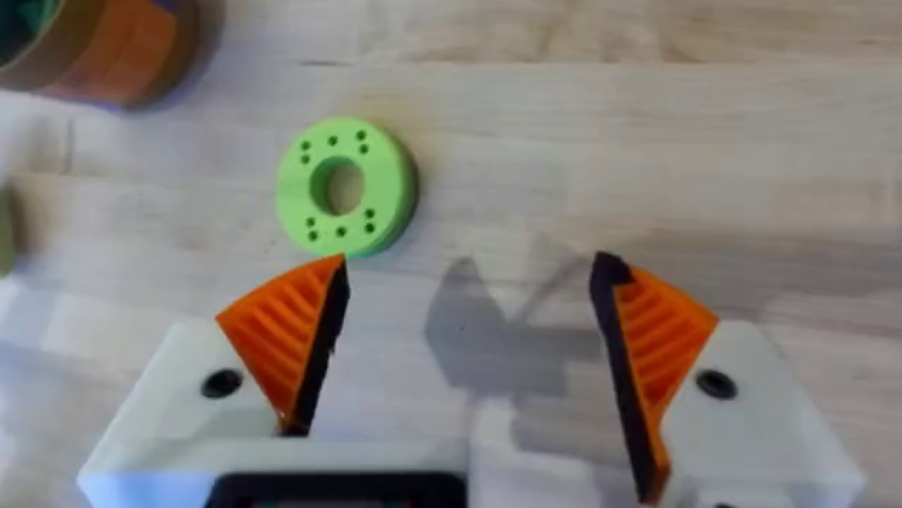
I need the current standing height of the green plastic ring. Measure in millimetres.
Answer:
20 millimetres.
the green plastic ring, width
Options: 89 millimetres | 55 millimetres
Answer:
89 millimetres
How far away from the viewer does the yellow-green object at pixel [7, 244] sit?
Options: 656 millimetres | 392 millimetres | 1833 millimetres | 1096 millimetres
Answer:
392 millimetres
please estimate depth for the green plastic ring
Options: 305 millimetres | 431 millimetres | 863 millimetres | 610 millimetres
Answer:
305 millimetres
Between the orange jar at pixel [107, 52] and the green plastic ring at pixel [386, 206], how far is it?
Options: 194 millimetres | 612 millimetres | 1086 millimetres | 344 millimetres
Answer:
194 millimetres
